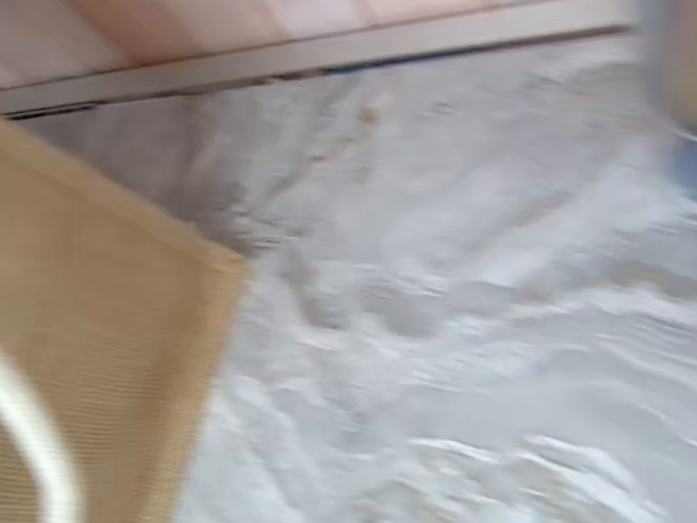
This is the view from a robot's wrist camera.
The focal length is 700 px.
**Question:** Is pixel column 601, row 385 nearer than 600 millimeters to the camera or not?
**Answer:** Yes

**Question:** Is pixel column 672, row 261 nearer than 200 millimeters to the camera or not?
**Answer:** No

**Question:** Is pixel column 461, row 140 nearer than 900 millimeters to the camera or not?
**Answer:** Yes

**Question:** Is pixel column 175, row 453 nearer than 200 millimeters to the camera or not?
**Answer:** No

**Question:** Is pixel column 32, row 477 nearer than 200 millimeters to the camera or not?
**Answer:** No

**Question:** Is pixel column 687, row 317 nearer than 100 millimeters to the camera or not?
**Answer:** No

